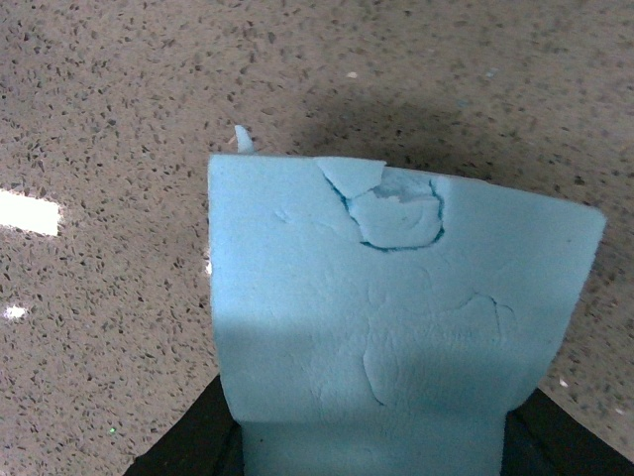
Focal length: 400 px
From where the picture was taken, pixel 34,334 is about 157 millimeters away.
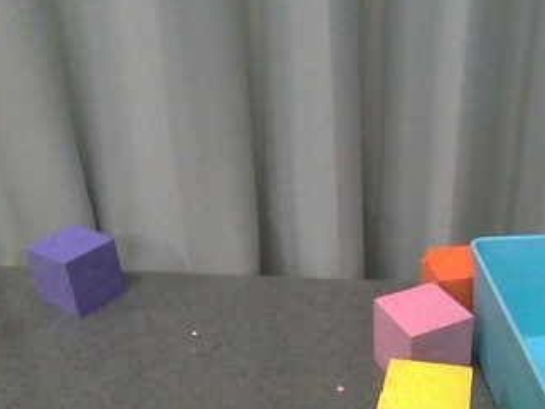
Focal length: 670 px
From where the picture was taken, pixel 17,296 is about 703 millimeters away.
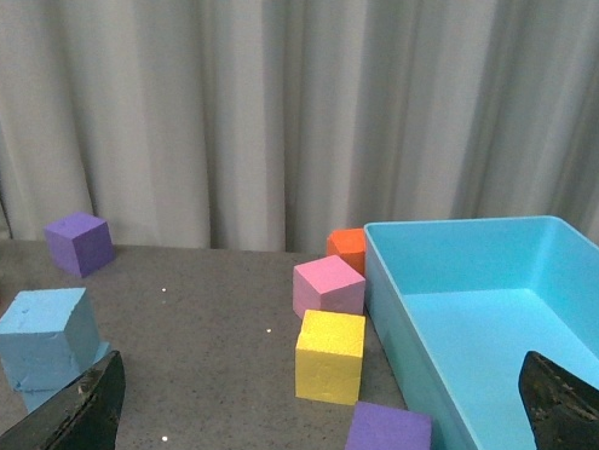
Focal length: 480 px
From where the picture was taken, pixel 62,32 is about 581 millimeters away.
